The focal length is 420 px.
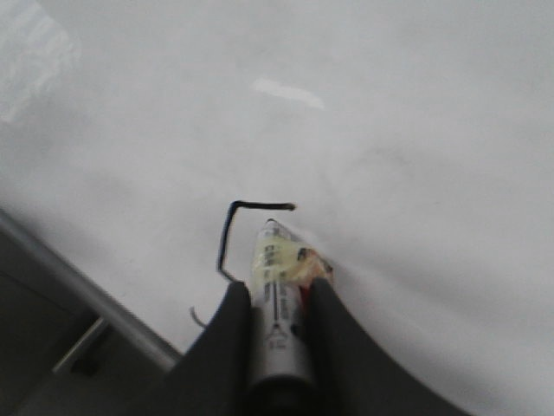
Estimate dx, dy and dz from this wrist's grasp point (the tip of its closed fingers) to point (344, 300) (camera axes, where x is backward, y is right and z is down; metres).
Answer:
(-0.084, 0.030, 0.016)

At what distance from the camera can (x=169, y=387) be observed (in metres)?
0.069

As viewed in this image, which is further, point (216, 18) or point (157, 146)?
point (157, 146)

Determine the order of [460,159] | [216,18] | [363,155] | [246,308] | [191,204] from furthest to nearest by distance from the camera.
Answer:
[191,204], [216,18], [363,155], [460,159], [246,308]

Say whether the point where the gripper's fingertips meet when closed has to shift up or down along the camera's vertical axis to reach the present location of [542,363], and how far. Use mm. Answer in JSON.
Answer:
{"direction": "down", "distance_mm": 29}

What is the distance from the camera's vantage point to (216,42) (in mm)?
213

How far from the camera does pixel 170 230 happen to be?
0.261 meters

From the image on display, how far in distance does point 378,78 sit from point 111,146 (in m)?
0.184

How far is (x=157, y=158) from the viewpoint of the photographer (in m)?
0.255

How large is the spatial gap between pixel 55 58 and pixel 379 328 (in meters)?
0.272

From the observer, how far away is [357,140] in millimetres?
182

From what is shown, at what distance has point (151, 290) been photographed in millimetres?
283

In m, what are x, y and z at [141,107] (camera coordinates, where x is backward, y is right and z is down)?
(-0.254, -0.083, -0.055)

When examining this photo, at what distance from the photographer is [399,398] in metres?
0.064

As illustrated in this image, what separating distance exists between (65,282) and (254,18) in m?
0.260

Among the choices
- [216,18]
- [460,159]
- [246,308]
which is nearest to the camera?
[246,308]

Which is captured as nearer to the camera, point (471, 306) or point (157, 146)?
point (471, 306)

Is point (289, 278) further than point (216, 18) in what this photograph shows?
No

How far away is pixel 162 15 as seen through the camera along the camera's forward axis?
0.230 metres

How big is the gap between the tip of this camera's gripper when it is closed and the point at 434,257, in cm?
8.3

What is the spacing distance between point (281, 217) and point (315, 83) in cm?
6.7

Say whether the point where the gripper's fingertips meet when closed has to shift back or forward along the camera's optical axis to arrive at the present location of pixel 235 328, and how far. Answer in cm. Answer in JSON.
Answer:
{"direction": "back", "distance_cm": 3.0}

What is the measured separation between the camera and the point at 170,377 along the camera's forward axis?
0.236 ft

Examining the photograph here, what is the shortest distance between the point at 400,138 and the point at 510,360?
0.313 ft

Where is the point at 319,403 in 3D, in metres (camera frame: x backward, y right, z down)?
(-0.079, 0.007, 0.038)

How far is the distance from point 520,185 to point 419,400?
0.113m

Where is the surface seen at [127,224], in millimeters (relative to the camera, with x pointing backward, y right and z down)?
(-284, -102, 17)
